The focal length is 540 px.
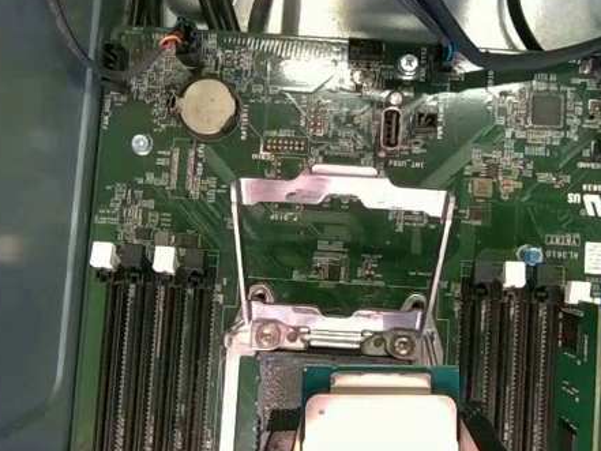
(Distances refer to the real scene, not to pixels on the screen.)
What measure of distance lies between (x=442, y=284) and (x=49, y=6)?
0.504 feet

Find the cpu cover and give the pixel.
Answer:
(338, 192)

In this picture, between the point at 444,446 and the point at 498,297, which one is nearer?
the point at 444,446

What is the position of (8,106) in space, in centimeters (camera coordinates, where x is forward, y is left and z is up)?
(15.4, 8.0, 3.3)

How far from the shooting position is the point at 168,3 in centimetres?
21.9

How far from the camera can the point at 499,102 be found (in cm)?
19.1

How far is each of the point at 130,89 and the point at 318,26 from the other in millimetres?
75

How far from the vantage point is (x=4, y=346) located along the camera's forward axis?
161mm

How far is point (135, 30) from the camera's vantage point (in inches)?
7.95

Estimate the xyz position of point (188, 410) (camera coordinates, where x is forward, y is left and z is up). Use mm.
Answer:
(192, 38, -64)

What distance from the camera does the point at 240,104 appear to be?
198 mm

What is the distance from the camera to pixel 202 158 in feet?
0.650

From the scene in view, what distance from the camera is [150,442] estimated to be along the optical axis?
0.193m

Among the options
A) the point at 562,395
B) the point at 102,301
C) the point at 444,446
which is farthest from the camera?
the point at 102,301

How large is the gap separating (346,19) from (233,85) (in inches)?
2.09

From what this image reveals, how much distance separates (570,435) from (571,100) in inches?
4.57

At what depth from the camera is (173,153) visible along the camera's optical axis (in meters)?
0.199

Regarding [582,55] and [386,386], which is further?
[582,55]
